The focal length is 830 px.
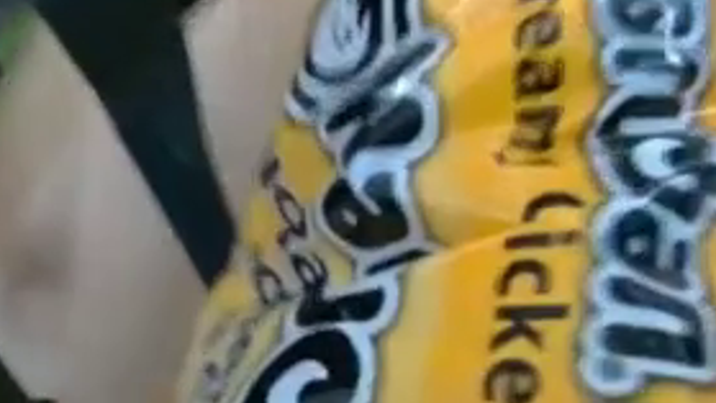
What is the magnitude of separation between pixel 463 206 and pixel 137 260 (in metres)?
0.112

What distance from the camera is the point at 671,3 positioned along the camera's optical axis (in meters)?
0.095

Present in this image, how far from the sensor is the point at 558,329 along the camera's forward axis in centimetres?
8.0

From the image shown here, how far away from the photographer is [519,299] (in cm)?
8.3

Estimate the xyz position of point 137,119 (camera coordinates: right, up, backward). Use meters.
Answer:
(-0.036, 0.014, -0.136)

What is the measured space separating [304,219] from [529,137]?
0.028 meters

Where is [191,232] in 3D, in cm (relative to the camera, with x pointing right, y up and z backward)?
(-2.8, -0.5, -14.0)

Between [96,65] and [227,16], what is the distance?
0.088 metres

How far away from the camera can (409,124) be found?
97mm

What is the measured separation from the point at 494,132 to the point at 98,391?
11.1cm

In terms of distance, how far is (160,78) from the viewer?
5.36 inches

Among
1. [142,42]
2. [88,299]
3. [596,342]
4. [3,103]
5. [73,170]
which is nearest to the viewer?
[596,342]

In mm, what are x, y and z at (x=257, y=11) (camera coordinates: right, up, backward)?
(-26, 47, -213)

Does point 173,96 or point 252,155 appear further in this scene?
point 252,155

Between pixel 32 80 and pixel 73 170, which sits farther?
pixel 32 80

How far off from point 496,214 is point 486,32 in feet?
0.072

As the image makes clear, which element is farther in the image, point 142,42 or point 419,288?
point 142,42

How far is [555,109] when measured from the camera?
9.2 centimetres

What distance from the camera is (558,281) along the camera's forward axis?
3.25 inches

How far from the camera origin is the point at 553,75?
3.70 inches

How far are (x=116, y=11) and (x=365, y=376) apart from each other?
78 millimetres

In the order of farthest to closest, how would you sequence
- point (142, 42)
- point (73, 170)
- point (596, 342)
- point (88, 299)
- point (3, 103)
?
1. point (3, 103)
2. point (73, 170)
3. point (88, 299)
4. point (142, 42)
5. point (596, 342)

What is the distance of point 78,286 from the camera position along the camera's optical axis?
186 millimetres
